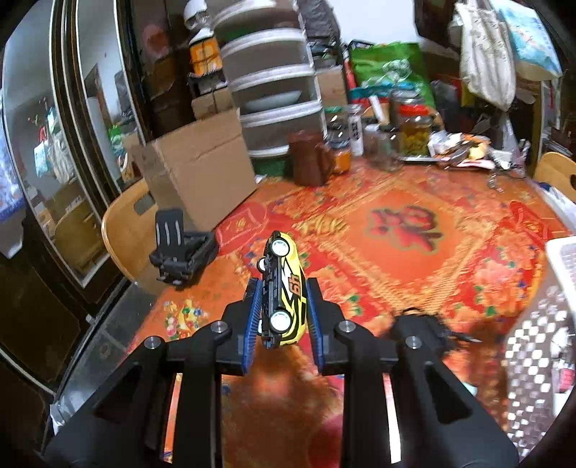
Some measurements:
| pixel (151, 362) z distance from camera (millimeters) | 53 |
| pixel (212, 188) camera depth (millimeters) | 454 |
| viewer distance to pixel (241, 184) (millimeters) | 532 |
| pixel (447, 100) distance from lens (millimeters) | 801 |
